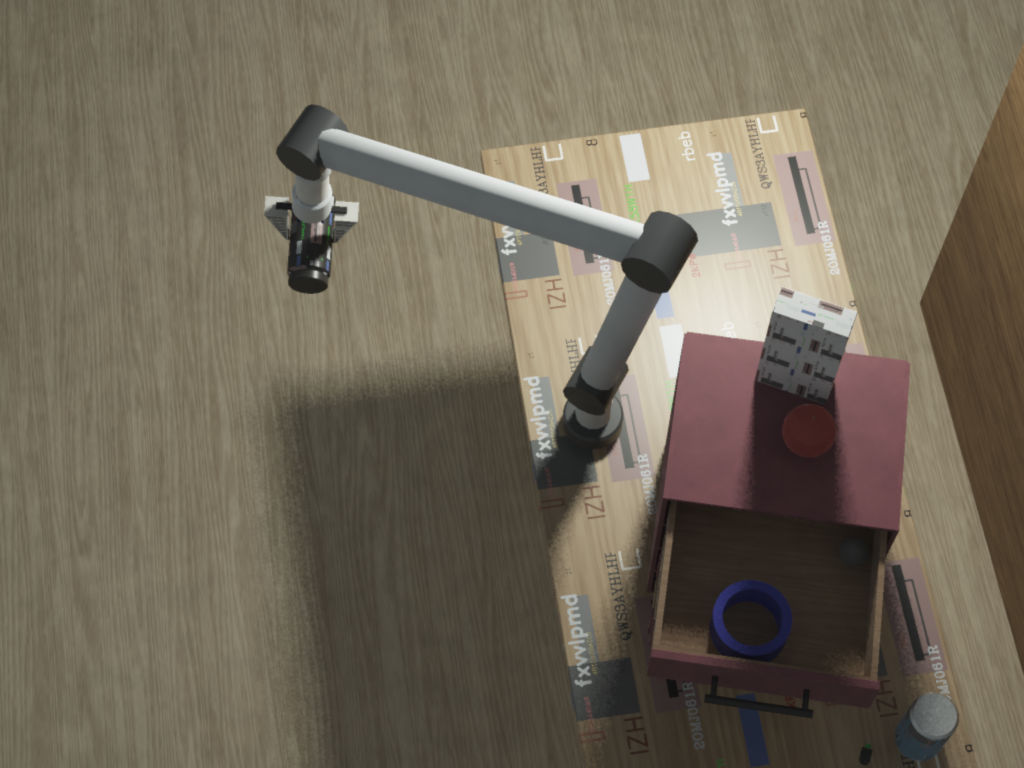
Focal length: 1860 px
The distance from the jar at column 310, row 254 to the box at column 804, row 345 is eighty centimetres.
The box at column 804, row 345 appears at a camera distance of two hundred thirty-three centimetres.
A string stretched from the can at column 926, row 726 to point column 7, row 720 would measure one hundred seventy-seven centimetres.
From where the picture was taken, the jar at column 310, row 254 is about two hundred seventy-four centimetres away.
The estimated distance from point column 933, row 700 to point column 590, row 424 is sixty-four centimetres.
